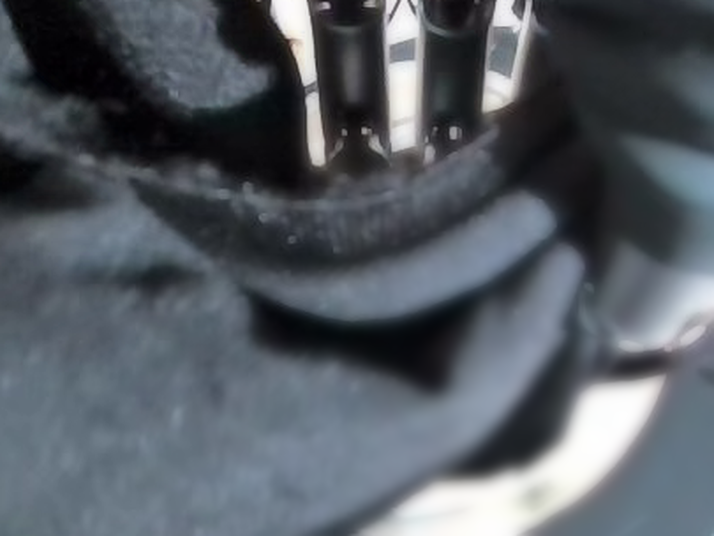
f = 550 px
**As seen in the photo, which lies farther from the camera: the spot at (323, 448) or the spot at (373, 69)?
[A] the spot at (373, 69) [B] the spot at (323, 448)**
[A]

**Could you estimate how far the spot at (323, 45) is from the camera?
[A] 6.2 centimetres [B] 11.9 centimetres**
[B]

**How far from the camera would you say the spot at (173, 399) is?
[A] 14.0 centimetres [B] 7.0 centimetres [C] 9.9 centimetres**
[B]

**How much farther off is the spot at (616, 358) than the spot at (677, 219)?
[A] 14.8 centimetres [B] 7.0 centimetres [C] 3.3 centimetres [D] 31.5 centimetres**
[C]

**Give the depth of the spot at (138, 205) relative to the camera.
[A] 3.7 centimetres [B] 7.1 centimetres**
[B]

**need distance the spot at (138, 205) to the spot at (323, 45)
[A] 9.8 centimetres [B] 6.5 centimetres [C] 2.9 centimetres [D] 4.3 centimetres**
[B]

